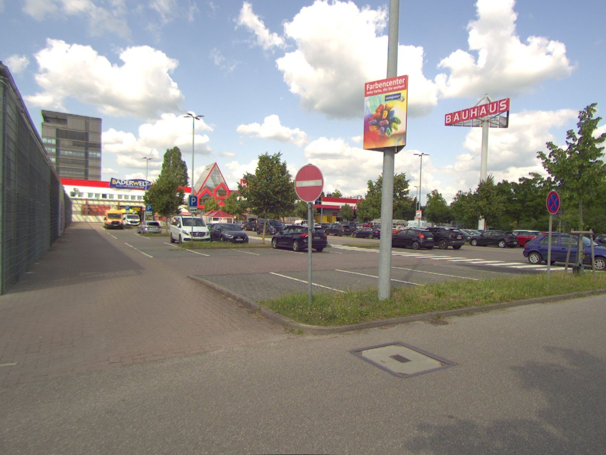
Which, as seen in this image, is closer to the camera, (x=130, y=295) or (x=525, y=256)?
(x=130, y=295)

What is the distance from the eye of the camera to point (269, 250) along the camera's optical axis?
1930cm

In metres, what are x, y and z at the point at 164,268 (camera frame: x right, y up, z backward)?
(-4.28, -1.21, -11.45)

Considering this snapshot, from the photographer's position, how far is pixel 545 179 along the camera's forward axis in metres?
11.4

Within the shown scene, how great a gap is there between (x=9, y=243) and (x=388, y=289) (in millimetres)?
8523

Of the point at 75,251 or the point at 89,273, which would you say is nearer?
the point at 89,273

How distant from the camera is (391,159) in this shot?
22.0 feet

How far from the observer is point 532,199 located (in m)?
37.8

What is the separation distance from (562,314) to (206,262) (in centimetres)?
1052

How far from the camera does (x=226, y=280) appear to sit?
936 centimetres

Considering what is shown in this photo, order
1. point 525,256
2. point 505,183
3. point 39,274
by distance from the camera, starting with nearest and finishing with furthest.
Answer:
point 39,274 → point 525,256 → point 505,183

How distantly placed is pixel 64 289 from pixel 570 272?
13.0 m

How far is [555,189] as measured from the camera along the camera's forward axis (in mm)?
10737

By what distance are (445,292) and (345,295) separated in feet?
7.80

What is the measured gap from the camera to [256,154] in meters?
24.5

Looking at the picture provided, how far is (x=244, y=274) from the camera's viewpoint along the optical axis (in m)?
10.7

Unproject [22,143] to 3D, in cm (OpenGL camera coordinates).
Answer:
(-783, 226, -1029)

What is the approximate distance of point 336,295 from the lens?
23.0 feet

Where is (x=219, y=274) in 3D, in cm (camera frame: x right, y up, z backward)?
(-239, -129, -1067)

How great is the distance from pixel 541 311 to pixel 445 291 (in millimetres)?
1666

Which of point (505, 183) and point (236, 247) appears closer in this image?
point (236, 247)

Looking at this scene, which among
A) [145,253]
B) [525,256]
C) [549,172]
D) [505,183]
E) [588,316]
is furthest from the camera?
[505,183]

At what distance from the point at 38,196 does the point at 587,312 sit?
1795cm
